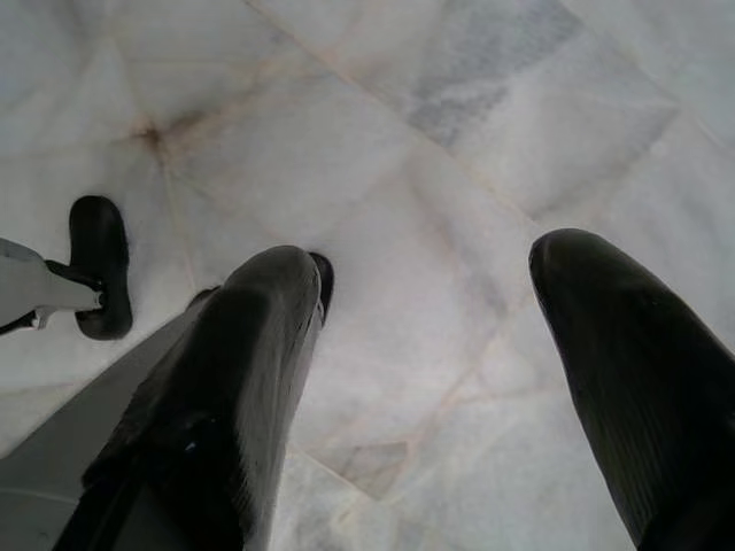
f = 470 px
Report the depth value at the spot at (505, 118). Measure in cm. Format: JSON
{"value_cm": 63.1}
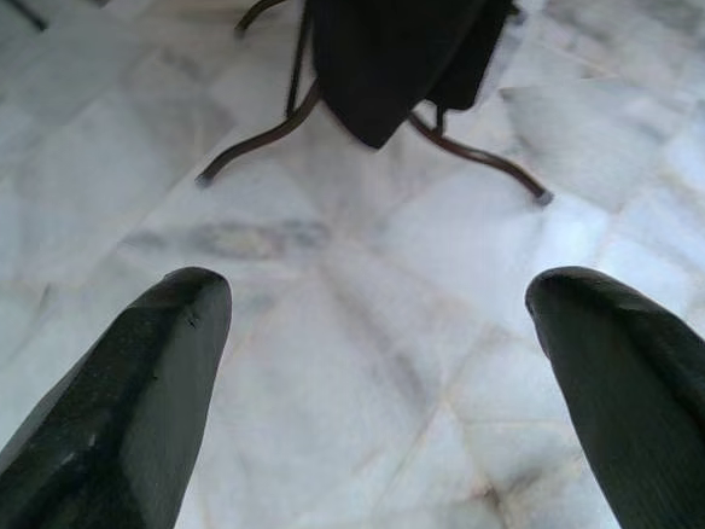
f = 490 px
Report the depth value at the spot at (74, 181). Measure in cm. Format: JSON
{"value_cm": 94.1}
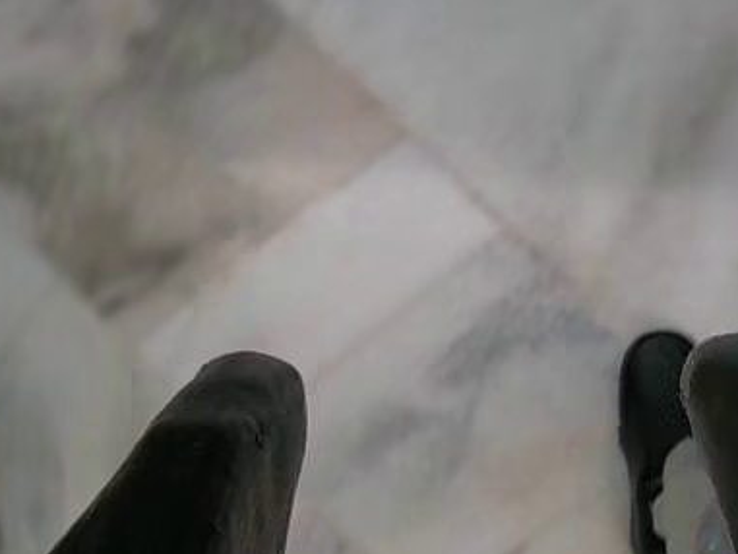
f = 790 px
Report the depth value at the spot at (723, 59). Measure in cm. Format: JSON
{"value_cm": 61.5}
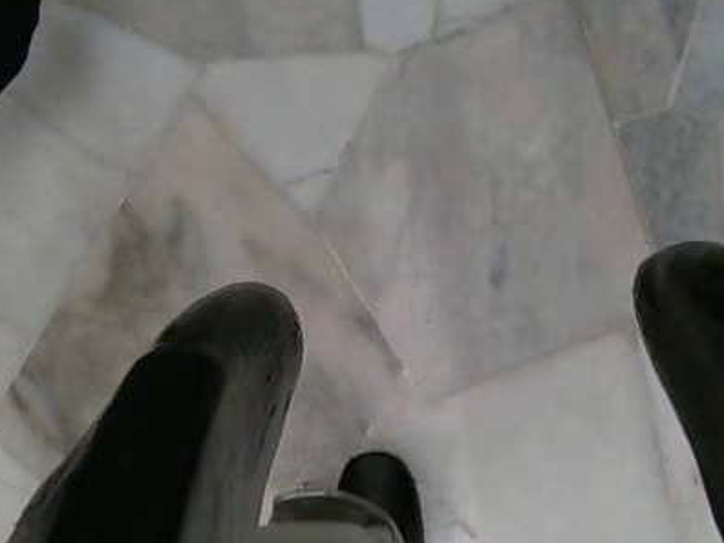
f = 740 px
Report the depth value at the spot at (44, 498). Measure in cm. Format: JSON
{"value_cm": 6.0}
